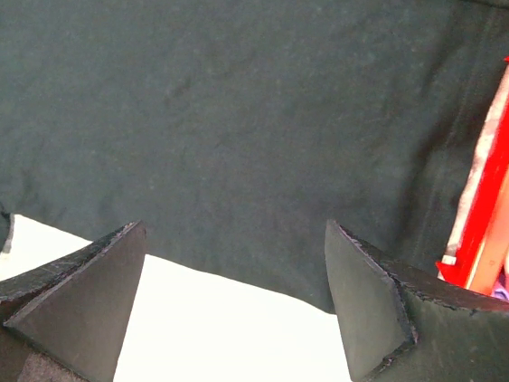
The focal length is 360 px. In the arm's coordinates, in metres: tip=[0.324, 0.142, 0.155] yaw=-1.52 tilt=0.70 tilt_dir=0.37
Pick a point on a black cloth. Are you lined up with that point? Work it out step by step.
Black cloth: at (230, 110)
Where the gripper would land if lowered vertically: (288, 172)
Offset right in the image: about -0.047 m
Offset up in the image: about 0.047 m
Image right, in the arm's axes = (cos(yaw), sin(yaw)) = (cos(-1.52), sin(-1.52)) = (0.051, -0.999)
Image up, in the arm's axes = (-sin(yaw), cos(yaw)) = (0.999, 0.051)
Move = offset right * image right + offset up * image up = -0.047 * (0.051, -0.999) + 0.047 * (0.999, 0.051) = (0.045, 0.049) m
Goal = tip + move = (0.324, 0.142) + (0.045, 0.049) = (0.369, 0.191) m
Length of the move = sqrt(0.045^2 + 0.049^2) = 0.067 m
Lined up (within 0.02 m)? 0.067 >= 0.02, so no
